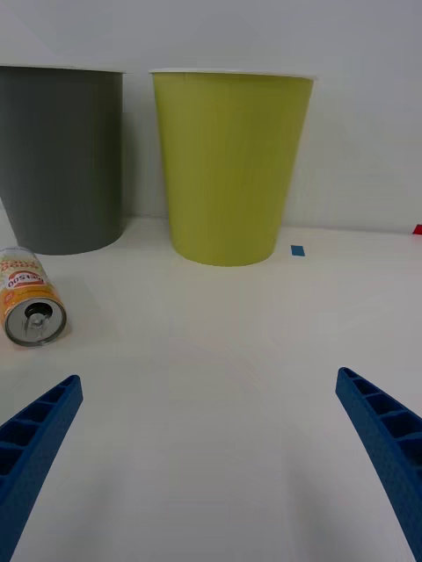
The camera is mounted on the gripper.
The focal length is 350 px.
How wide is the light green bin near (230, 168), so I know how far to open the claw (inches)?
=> 7 in
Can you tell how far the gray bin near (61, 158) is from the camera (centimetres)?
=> 41 cm
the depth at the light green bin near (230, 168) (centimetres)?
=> 40 cm
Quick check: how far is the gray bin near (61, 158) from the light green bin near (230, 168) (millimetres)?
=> 205 mm
